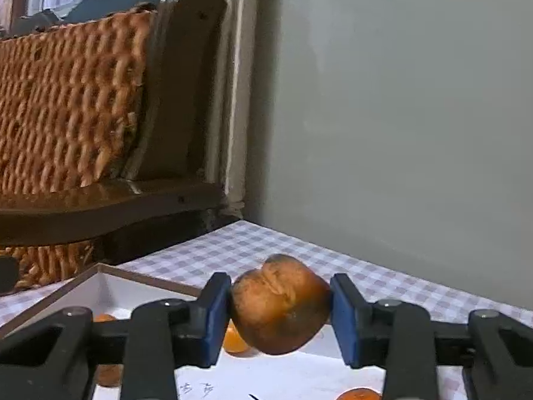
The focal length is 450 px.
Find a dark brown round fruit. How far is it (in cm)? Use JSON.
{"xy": [279, 302], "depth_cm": 12.5}
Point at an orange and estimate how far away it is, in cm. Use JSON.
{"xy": [359, 394], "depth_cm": 28.6}
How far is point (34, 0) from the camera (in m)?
1.596
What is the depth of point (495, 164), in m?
0.527
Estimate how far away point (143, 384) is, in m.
0.063
